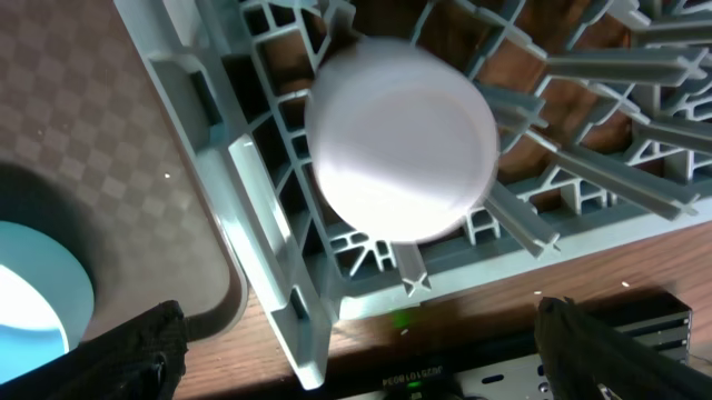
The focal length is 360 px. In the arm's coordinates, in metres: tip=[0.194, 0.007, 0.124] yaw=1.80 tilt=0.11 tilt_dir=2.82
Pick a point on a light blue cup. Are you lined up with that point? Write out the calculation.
Light blue cup: pixel (46, 285)
Where the gripper would land: (341, 182)
Error right in the picture ≈ -0.164 m
Error up in the picture ≈ -0.046 m
Picture right, in the arm's axes = (cos(yaw), sin(yaw)) = (cos(1.80), sin(1.80)) = (-0.227, 0.974)
Picture up, in the arm's axes = (-sin(yaw), cos(yaw)) = (-0.974, -0.227)
Move = error right × picture right + error up × picture up = -0.164 × (-0.227, 0.974) + (-0.046) × (-0.974, -0.227) = (0.082, -0.149) m
New position = tip + move = (0.194, 0.007) + (0.082, -0.149) = (0.276, -0.142) m
Length of the move = √(0.082² + (-0.149)²) = 0.170 m
Lined up (within 0.02 m)? 0.170 ≥ 0.02, so no
